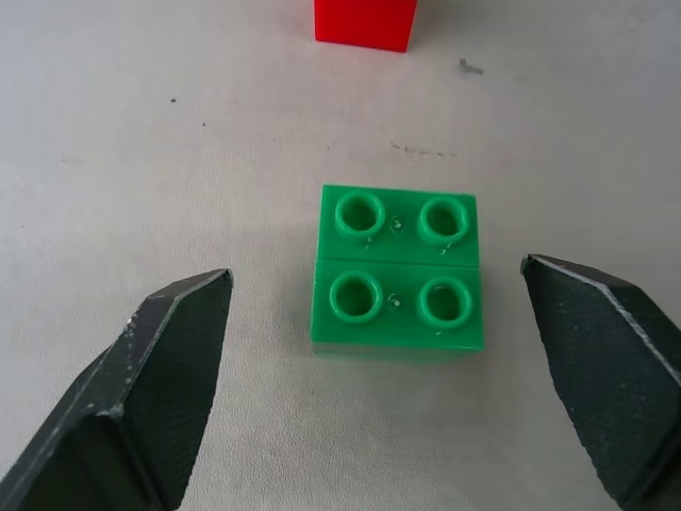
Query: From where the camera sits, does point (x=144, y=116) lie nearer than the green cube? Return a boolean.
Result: false
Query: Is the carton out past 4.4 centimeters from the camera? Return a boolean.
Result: not in this picture
